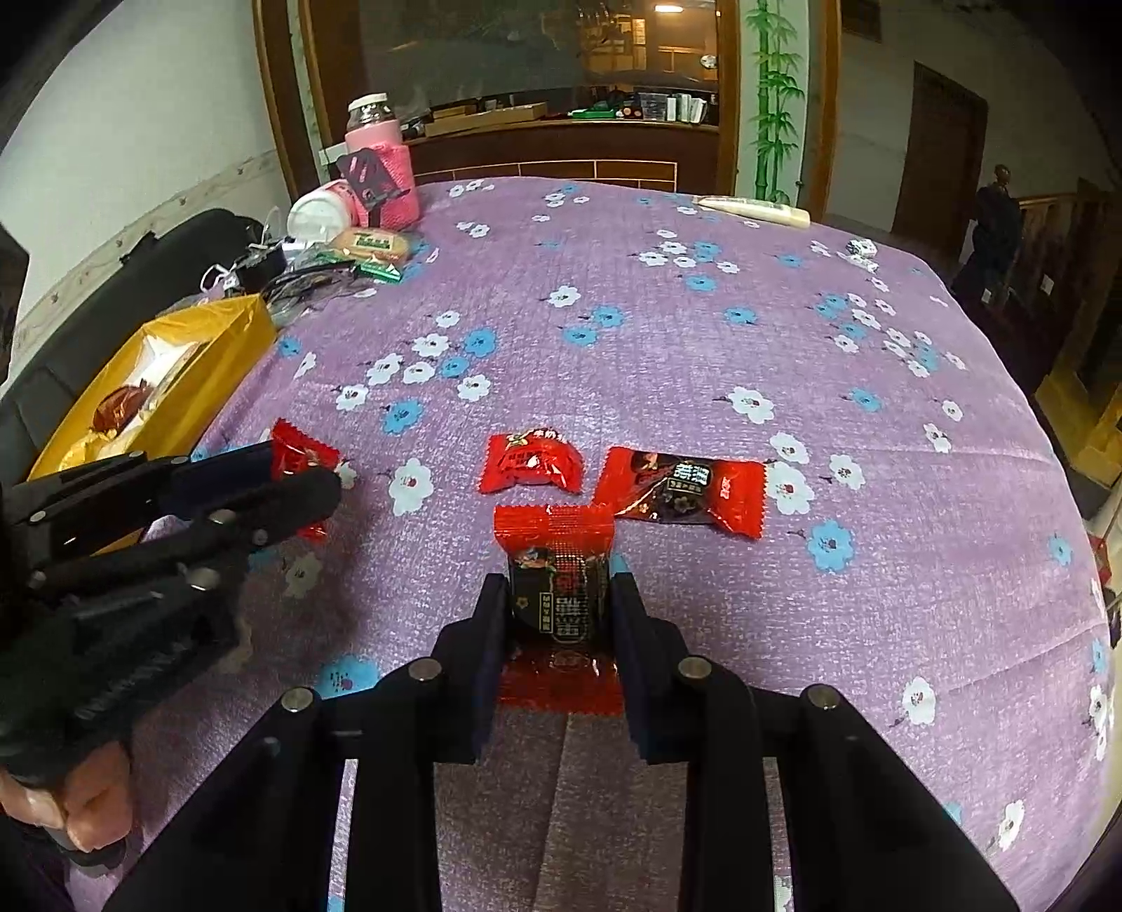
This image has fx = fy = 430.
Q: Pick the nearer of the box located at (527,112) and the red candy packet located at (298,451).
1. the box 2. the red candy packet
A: 2
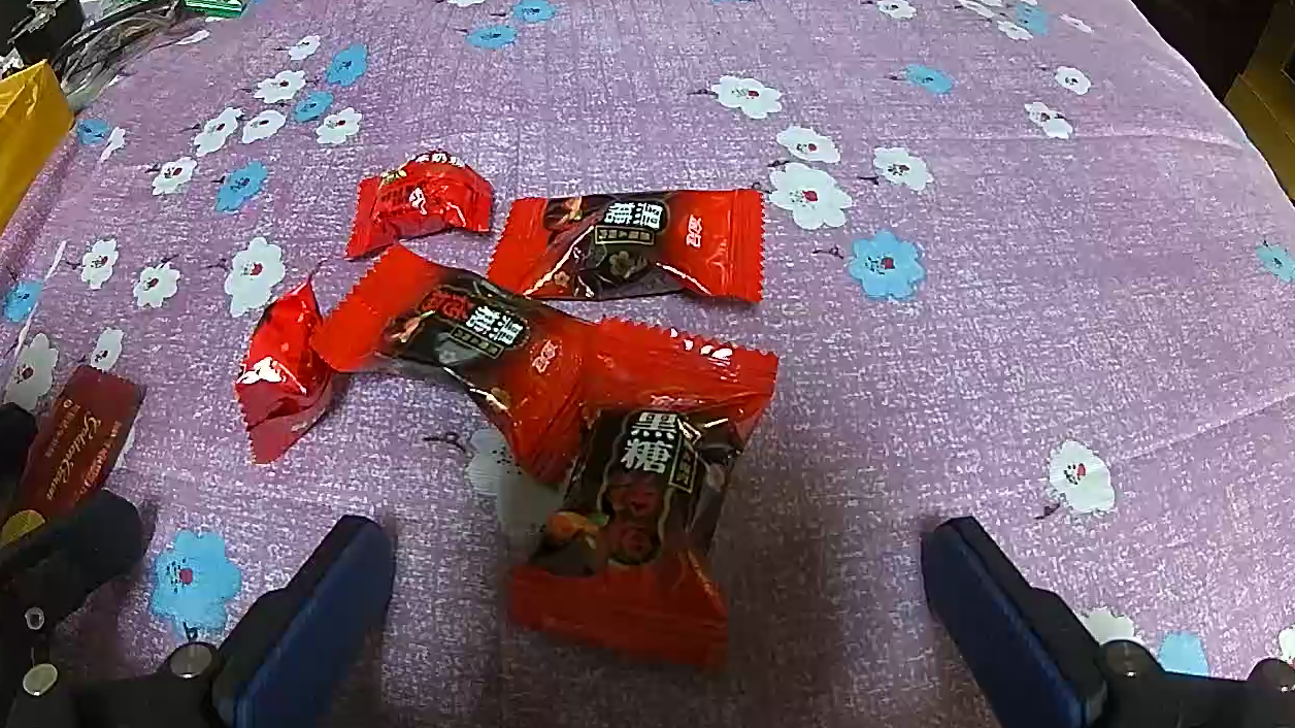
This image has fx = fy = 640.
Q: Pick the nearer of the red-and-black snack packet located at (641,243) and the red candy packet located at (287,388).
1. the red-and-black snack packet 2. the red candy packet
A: 2
